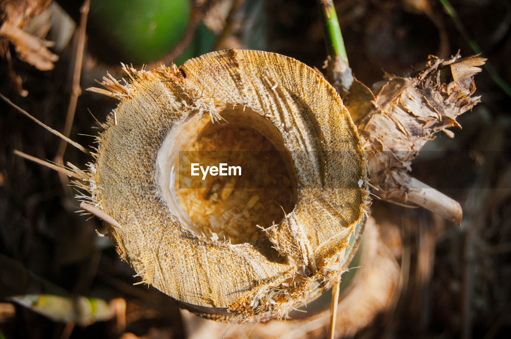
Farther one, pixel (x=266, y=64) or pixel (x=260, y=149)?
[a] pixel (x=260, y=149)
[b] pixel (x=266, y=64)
[a]
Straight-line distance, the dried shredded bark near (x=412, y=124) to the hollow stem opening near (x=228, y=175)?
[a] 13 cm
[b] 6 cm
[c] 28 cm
[b]
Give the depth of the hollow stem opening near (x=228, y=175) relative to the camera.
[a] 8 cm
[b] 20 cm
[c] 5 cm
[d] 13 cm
[d]
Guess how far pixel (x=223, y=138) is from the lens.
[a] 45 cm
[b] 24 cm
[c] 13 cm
[c]
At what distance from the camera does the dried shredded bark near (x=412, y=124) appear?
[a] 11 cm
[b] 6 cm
[a]
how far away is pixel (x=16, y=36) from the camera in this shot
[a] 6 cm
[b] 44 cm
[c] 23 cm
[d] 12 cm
[d]
